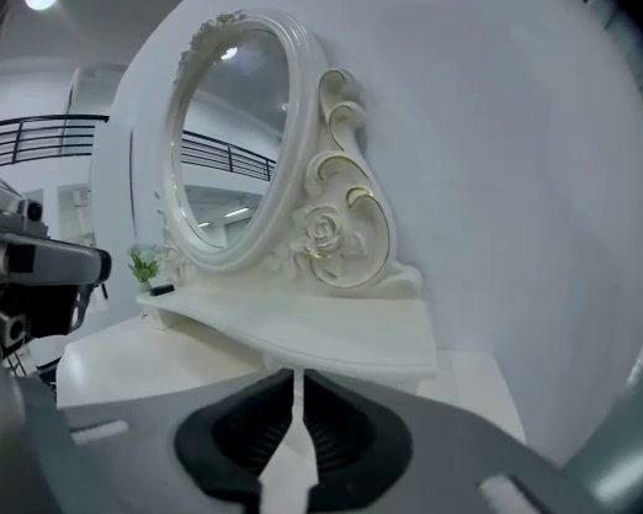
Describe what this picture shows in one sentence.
A gripper with black fingertips faces a white vanity with an oval mirror, carved scrollwork and a small green plant against a white wall.

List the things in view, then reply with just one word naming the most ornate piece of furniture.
Vanity

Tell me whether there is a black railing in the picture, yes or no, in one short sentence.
Yes, there is a black railing in the background.

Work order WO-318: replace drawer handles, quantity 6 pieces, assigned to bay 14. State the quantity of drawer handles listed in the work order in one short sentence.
The work order lists 6 pieces.

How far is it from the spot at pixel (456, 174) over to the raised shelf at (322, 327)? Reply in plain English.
About 262mm.

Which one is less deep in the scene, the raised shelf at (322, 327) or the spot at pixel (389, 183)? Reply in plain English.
The raised shelf at (322, 327) is closer to the camera.

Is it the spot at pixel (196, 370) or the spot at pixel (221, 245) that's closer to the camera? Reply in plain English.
Closer: the spot at pixel (196, 370)

